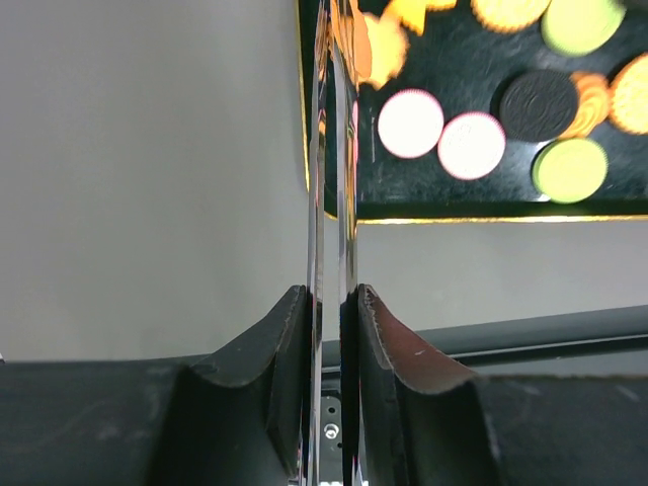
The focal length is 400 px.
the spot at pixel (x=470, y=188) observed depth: 29.0 centimetres
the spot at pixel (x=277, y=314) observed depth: 11.2 centimetres
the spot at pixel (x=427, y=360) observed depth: 7.8 centimetres
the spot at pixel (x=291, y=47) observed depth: 27.9 centimetres
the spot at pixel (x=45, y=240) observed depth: 35.2 centimetres
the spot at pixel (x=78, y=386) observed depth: 3.3 centimetres
